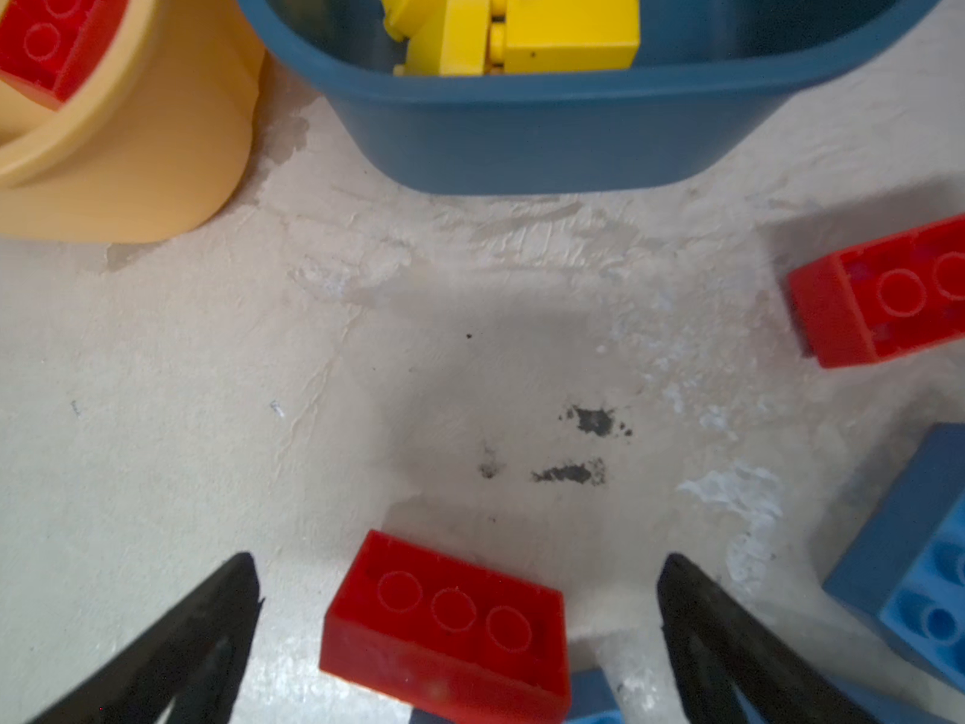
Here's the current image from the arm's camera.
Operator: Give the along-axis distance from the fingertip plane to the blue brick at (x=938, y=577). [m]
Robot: 0.009 m
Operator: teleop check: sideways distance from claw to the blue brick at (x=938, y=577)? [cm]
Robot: right: 12.9 cm
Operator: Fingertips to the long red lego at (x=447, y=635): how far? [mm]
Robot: 24 mm
